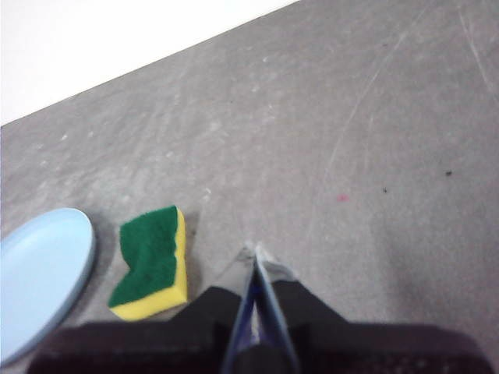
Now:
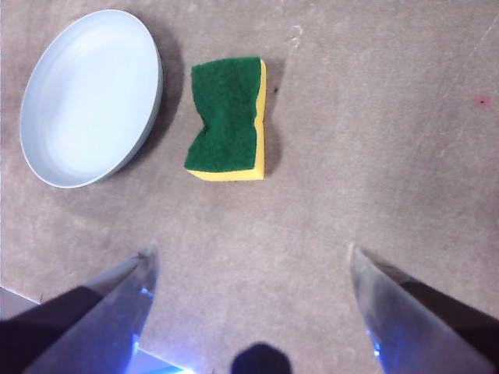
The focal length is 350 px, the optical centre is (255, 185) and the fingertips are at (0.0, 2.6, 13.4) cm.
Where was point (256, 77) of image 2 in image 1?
[173, 219]
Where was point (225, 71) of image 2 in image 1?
[148, 220]
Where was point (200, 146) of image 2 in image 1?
[124, 283]
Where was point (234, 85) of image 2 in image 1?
[155, 228]
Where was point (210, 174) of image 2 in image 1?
[134, 306]
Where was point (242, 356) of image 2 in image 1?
out of view
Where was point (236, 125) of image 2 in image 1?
[157, 256]
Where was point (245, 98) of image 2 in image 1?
[165, 236]
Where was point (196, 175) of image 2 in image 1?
[120, 316]
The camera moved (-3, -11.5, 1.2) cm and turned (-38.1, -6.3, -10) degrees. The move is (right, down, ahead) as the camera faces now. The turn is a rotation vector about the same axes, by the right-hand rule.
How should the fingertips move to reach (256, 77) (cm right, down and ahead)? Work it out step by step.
Match in image 1: (173, 219)
Lens distortion: small
Without the rotation = (173, 219) rotated by (38.1, 6.3, 10) degrees = (220, -51)
Shift in y = -51 - 77 = -128 px
Pixels from centre = -51 - 185 = -236 px
Depth = (focal length · move down - pixels from centre · move ahead) / shift = (350 · (-11.5) - (-236) · 1.2) / (-128) = (-4025 - (-283.2)) / (-128) = -3741.8 / (-128) = 29.2 cm
Right of the camera = (x - centre x) · depth / focal length = (256 - 255) · 29.2 / 350 = 0.1 cm
Down from the camera = (y - centre y) · depth / focal length = (77 - 185) · 29.2 / 350 = -9.0 cm
From the fingertips = (right, down, depth) - fingertips = (0.1, -9.0, 29.2) - (0.0, 2.6, 13.4) = (0.1, -11.6, 15.8) cm
Is that point where the fingertips would close? no
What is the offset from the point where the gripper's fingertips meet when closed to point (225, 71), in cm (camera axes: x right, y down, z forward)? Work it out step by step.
Match in image 1: (148, 220)
Lens distortion: small
Without the rotation = (148, 220) rotated by (38.1, 6.3, 10) degrees = (192, -54)
Shift in y = -54 - 71 = -125 px
Pixels from centre = -54 - 185 = -239 px
Depth = (focal length · move down - pixels from centre · move ahead) / shift = (350 · (-11.5) - (-239) · 1.2) / (-125) = (-4025 - (-286.8)) / (-125) = -3738.2 / (-125) = 29.9 cm
Right of the camera = (x - centre x) · depth / focal length = (225 - 255) · 29.9 / 350 = -2.6 cm
Down from the camera = (y - centre y) · depth / focal length = (71 - 185) · 29.9 / 350 = -9.7 cm
From the fingertips = (right, down, depth) - fingertips = (-2.6, -9.7, 29.9) - (0.0, 2.6, 13.4) = (-2.6, -12.3, 16.5) cm
Is that point where the fingertips would close? no
